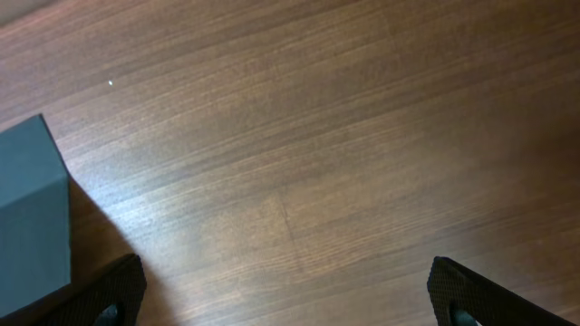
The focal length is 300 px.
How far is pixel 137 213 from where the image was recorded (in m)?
0.330

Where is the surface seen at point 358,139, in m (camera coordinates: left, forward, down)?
(-0.075, 0.313, -0.023)

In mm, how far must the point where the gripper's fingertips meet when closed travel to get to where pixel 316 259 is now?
240

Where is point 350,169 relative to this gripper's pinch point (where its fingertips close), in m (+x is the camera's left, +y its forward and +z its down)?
(-0.067, 0.220, -0.026)

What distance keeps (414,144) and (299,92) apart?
0.133 m

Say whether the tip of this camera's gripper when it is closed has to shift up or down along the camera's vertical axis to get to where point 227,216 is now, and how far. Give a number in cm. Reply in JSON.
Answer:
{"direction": "down", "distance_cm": 2.6}

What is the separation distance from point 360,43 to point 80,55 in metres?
0.309

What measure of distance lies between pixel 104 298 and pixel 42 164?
13.78 inches

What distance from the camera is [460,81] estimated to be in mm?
304

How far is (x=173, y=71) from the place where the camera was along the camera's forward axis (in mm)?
320

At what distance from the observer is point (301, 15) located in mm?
310

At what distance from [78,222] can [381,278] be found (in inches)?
13.68

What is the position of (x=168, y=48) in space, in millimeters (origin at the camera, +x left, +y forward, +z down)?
(130, 319, -124)

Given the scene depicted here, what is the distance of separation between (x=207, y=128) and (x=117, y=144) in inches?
4.16

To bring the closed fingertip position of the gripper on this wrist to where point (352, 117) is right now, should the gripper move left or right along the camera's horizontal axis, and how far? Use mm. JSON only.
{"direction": "right", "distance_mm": 69}

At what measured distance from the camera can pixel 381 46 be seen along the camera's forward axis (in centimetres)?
30.7

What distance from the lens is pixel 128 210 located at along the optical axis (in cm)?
33.1

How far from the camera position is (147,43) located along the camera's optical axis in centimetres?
32.0

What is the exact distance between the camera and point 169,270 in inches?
13.06

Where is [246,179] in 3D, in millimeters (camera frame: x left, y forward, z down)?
(44, 322, 20)

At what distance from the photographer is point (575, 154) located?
0.301 m

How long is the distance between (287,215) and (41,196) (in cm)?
28.3

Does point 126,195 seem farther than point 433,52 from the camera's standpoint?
Yes
